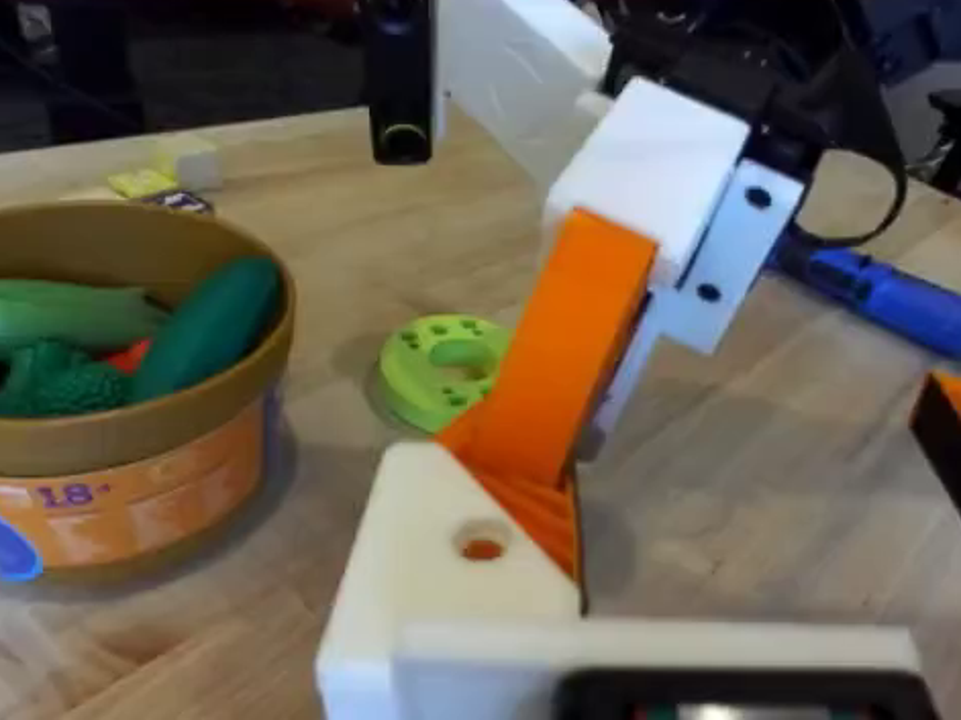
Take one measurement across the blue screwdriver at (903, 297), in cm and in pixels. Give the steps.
True size ≈ 4.3 cm
Edge pixels: (888, 329), (913, 278)
Apparent size = √((913 − 888)² + (329 − 278)²) = 57 px
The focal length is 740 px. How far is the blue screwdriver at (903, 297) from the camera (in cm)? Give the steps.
Depth = focal length × true size ÷ apparent size = 740 × 4.3 ÷ 57 = 55.8 cm
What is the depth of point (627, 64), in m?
0.215
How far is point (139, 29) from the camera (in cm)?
291.7
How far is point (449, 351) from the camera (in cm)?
43.5
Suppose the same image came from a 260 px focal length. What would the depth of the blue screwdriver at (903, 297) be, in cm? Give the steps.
Depth = focal length × true size ÷ apparent size = 260 × 4.3 ÷ 57 = 19.6 cm
